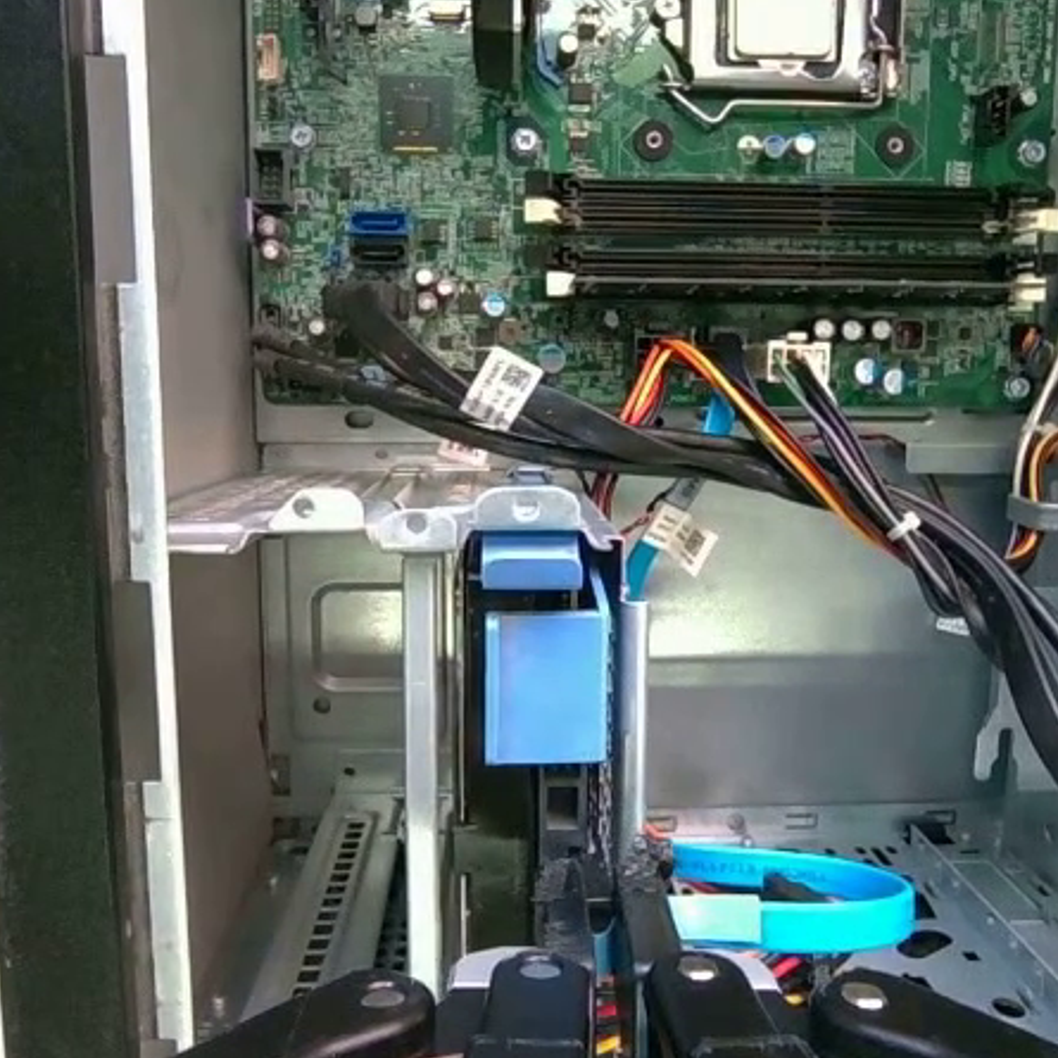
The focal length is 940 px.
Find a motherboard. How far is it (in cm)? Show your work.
Pixel: (600, 143)
Endpoints: (253, 171), (1047, 171)
Apparent size = 1047 - 253 = 794 px
Real size ≈ 24.2 cm
Distance = focal length × real size / apparent size = 940 × 24.2 / 794 = 28.6 cm
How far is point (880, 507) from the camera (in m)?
0.243
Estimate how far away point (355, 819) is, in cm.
30.1
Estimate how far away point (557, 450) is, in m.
0.233
